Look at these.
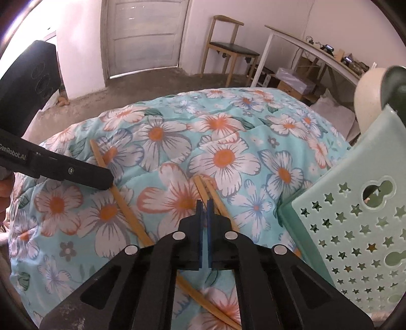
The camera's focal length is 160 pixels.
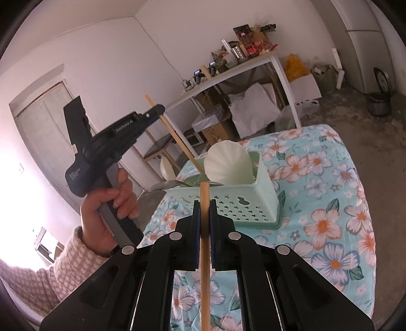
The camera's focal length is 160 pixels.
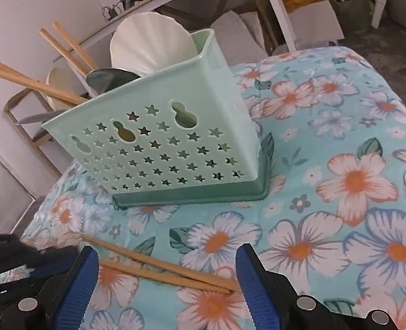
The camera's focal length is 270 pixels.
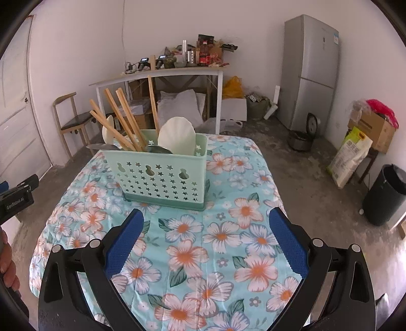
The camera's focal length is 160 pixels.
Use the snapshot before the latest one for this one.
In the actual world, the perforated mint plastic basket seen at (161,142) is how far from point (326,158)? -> 0.144 m
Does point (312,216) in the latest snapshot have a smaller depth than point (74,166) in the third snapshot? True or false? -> false
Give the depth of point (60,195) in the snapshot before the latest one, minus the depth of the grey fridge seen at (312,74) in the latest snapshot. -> -0.850 m
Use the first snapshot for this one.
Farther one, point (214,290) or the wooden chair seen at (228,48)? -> the wooden chair seen at (228,48)
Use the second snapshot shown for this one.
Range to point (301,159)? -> 0.305 m
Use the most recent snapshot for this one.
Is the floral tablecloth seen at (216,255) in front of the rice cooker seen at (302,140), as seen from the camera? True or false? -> true
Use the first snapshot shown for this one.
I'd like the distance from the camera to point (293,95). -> 1.007 m
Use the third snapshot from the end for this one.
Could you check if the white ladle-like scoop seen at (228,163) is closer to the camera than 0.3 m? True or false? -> true
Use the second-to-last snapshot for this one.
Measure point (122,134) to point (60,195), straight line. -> 0.256 m
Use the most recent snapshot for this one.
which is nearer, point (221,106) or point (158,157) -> point (158,157)
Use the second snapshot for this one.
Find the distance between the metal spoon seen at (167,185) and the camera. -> 0.266 m
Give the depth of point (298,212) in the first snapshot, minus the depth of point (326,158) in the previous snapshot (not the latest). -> -0.118 m
